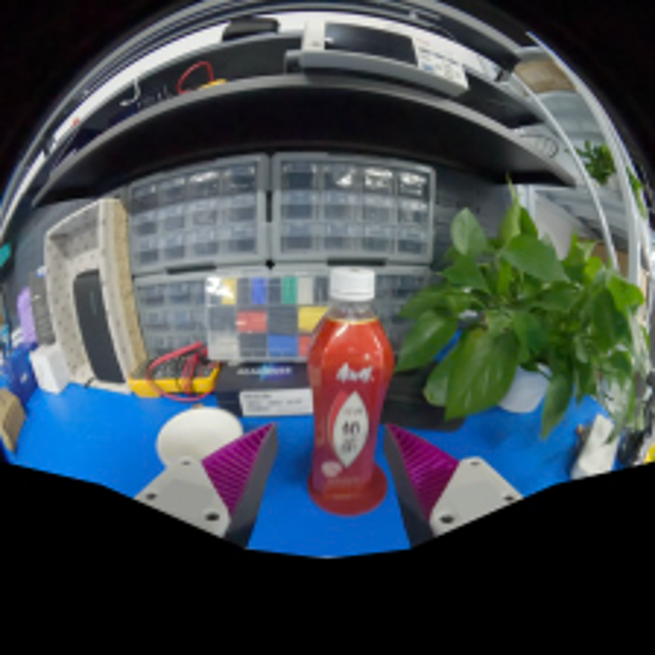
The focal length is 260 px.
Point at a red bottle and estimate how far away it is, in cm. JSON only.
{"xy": [352, 364], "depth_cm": 15.9}
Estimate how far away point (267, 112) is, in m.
0.258
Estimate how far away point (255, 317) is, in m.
0.372
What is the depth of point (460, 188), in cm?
53.2
